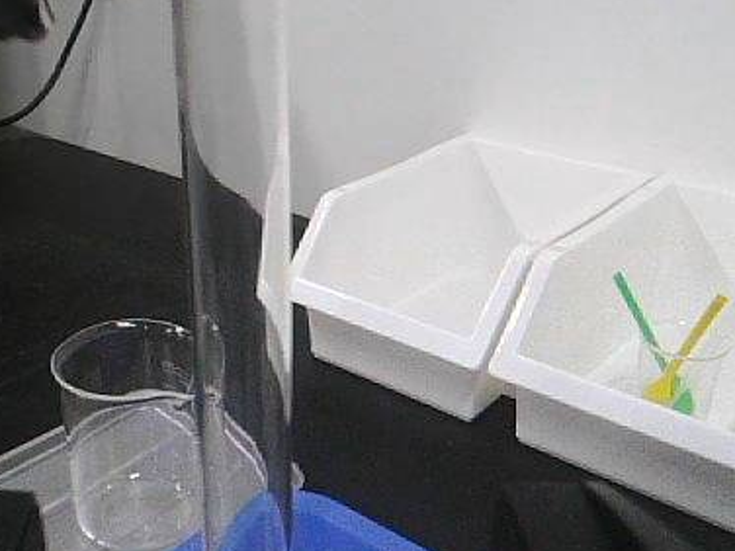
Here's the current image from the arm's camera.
<question>Compute the depth of the point at <526, 264> in camera coordinates.</question>
<answer>Roughly 0.565 meters.</answer>
<question>Distance of the point at <485, 180> from the lens?</question>
<answer>Roughly 0.789 meters.</answer>
<question>What depth would a depth sensor at the camera report for the point at <71, 55>?</question>
<answer>Roughly 1.066 meters.</answer>
<question>What depth would a depth sensor at the camera report for the point at <331, 489>?</question>
<answer>Roughly 0.562 meters.</answer>
<question>How far into the scene is the point at <671, 71>, counting from the camera?</question>
<answer>Roughly 0.694 meters.</answer>
<question>Between the point at <671, 71> and the point at <368, 284>, what's the distance?</question>
<answer>Roughly 0.252 meters.</answer>
